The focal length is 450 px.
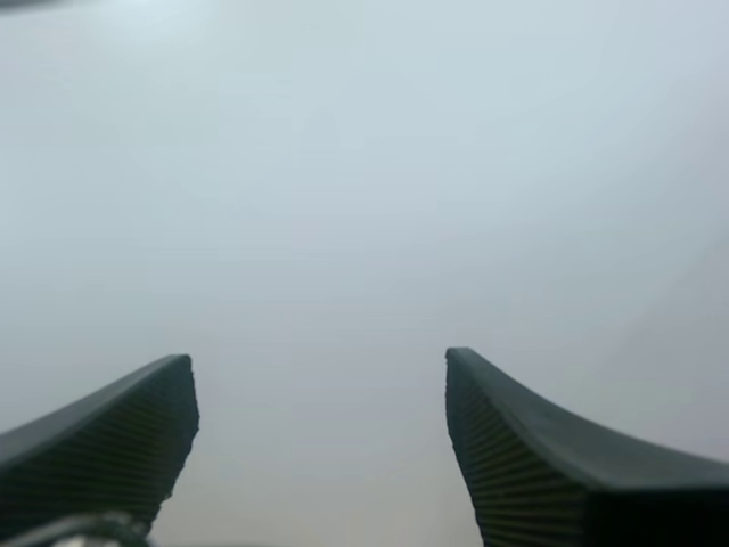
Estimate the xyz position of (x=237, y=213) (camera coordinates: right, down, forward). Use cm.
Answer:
(-15.2, -6.6, 50.0)

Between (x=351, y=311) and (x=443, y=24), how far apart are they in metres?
0.349

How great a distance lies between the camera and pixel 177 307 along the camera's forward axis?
0.492 metres

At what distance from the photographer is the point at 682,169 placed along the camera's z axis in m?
0.496

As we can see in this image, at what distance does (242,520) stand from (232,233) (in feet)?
1.034

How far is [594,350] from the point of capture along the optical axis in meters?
0.481

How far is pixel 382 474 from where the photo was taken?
478 millimetres

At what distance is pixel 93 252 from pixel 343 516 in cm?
40.7

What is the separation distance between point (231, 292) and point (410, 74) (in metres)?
0.320

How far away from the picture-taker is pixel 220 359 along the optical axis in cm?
48.6

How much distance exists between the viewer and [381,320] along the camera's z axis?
19.14 inches

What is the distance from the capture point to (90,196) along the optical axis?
1.675ft

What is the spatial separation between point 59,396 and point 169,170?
280 millimetres

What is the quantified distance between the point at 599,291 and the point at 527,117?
21.0 cm

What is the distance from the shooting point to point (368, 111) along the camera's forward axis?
0.506 metres

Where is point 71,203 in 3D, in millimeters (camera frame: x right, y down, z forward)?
(-351, -80, 510)

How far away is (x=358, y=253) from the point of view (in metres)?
0.491

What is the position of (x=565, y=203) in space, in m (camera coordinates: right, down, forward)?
(0.215, -0.077, 0.492)
